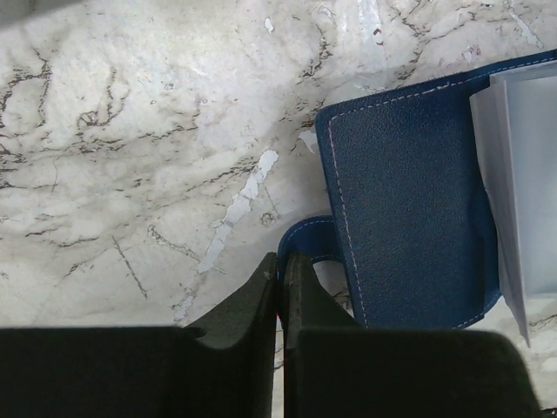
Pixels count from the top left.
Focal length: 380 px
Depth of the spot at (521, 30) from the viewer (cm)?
13.6 centimetres or so.
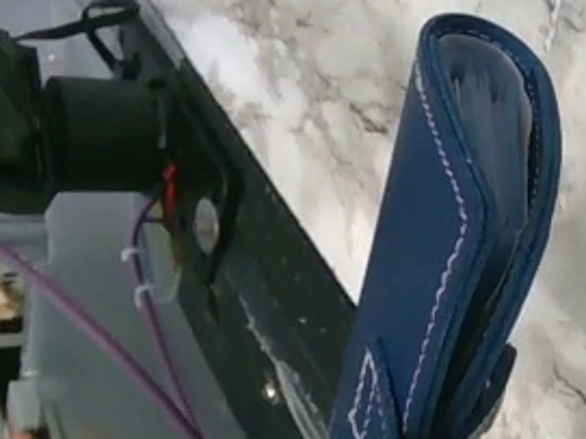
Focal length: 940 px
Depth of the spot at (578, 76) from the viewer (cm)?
25.9 centimetres or so.
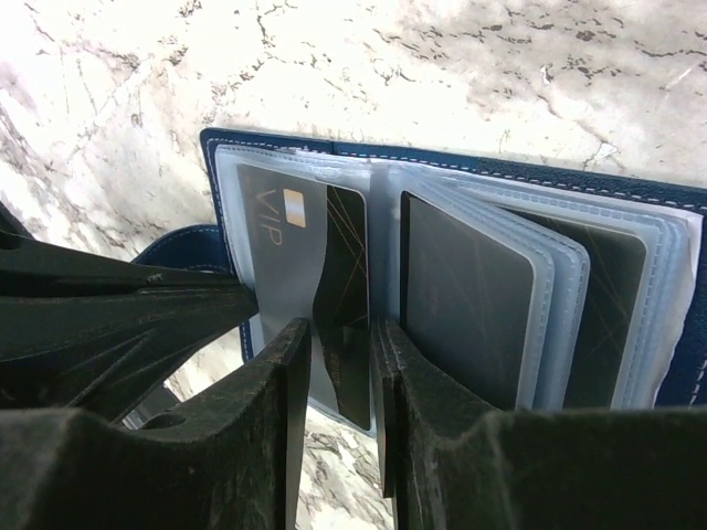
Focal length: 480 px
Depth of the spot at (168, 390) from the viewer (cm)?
28.1 centimetres or so.
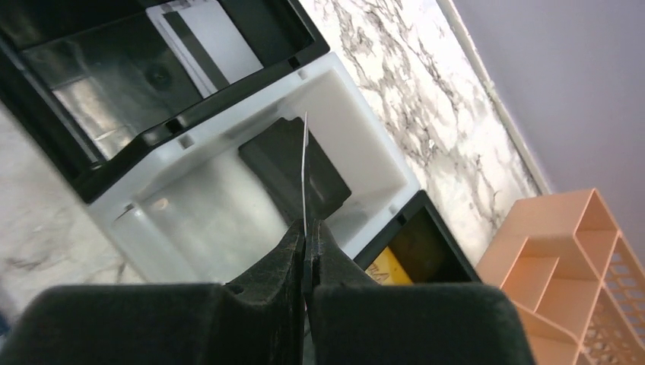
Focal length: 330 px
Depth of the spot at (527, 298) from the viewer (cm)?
33.0 centimetres or so.
